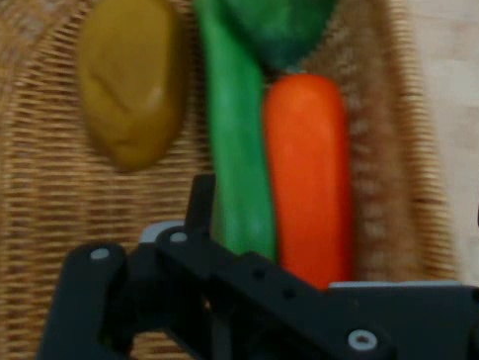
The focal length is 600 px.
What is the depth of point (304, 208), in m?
0.258
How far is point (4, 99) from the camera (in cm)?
34.0
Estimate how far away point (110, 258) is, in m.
0.128
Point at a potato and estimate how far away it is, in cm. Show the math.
Position in the image: (131, 45)
Endpoints: (79, 79), (187, 79)
Size in pixels = 187 − 79 = 108 px
Actual size ≈ 5.3 cm
Distance from the camera = focal length × actual size / size in pixels = 600 × 5.3 / 108 = 29.4 cm
